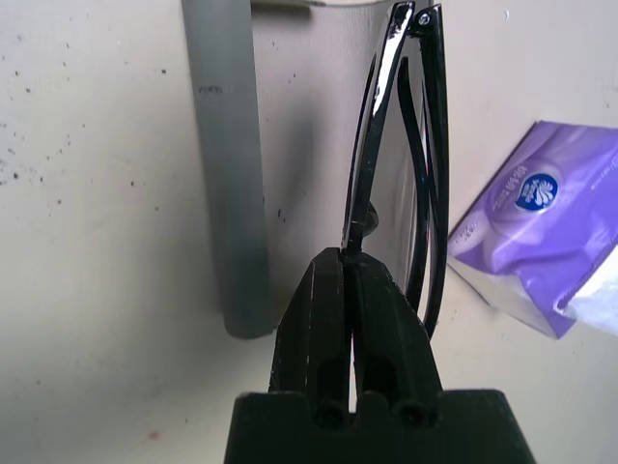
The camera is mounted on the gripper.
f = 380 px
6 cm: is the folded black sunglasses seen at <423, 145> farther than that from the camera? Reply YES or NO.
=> YES.
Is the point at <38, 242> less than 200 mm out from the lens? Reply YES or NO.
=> YES.
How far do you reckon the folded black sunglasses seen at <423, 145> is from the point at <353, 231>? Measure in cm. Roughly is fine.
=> ~5 cm.
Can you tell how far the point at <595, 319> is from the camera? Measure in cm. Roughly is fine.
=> ~22 cm.
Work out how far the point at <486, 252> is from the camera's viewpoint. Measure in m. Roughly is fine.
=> ~0.24 m.
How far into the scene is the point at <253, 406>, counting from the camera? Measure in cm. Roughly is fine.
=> ~6 cm.
